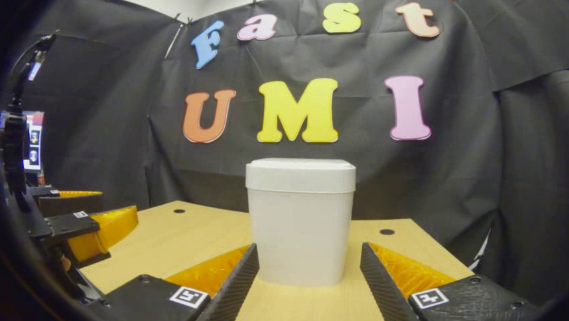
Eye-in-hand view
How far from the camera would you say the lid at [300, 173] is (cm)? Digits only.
35.1
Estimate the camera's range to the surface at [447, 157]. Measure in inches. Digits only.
25.9
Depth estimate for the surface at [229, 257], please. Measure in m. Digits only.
0.136
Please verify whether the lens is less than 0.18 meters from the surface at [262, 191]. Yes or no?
no
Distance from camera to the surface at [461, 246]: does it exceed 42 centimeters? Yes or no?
yes
